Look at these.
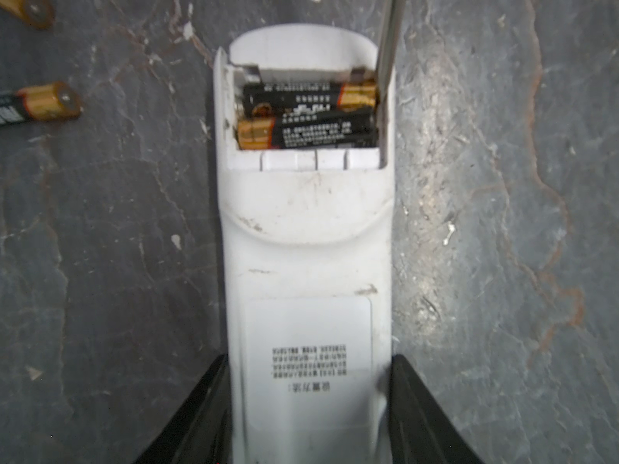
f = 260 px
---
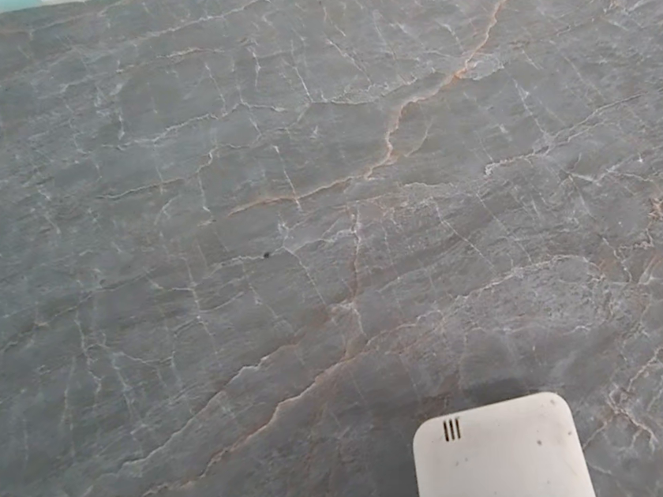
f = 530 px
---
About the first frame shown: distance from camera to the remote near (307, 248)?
8.1cm
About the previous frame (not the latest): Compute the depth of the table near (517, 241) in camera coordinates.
9.8cm
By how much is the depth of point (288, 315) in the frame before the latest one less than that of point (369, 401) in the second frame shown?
12.2cm
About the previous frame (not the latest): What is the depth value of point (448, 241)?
9.8cm
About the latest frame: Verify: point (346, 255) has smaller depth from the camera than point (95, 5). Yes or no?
yes
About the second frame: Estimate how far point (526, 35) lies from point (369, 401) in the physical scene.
21.3cm
